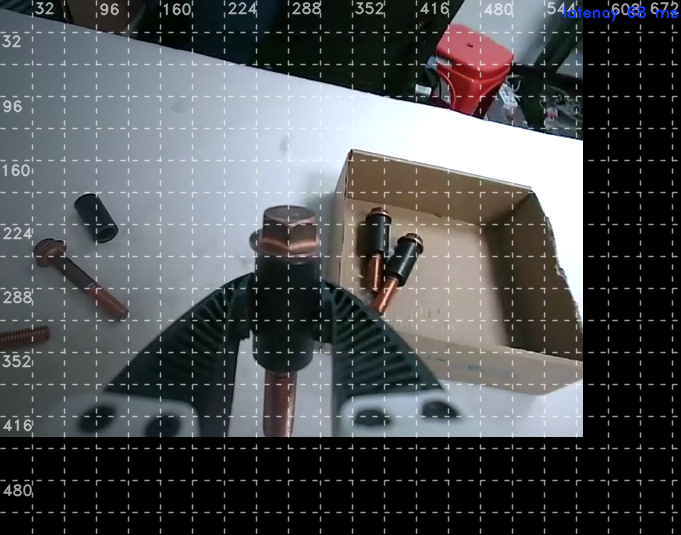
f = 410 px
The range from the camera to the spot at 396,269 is twenty-nine centimetres.
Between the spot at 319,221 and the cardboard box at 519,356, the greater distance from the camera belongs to the spot at 319,221.
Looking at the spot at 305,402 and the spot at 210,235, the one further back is the spot at 210,235.
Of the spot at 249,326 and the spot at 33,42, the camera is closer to the spot at 249,326.
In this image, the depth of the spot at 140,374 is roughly nine centimetres.
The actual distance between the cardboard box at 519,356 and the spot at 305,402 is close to twelve centimetres.
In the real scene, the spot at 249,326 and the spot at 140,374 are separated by four centimetres, point to point.
